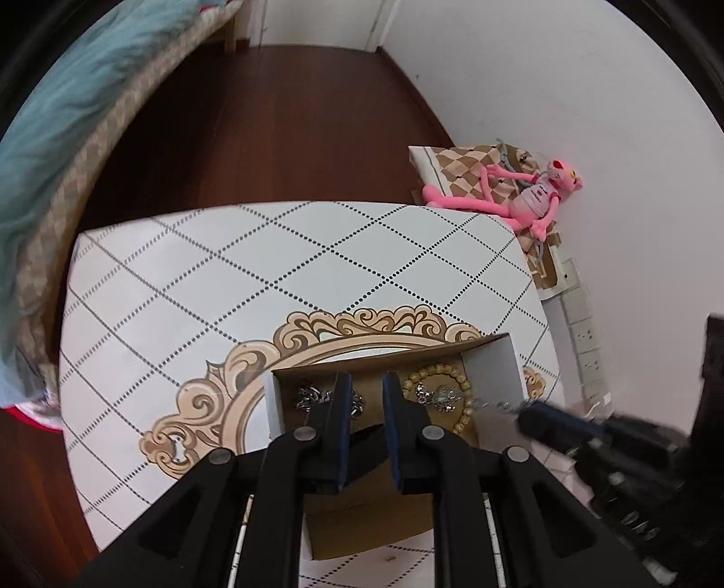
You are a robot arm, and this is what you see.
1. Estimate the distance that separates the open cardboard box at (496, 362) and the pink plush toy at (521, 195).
64.9 centimeters
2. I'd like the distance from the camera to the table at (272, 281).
23.3 centimeters
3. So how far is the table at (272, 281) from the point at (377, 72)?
185.7 centimeters
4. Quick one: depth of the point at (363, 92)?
115.8 centimeters
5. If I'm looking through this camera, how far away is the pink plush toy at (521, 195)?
64.0 centimeters
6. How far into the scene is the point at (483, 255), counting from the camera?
31.2 centimeters
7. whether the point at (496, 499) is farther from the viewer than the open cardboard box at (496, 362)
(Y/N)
N
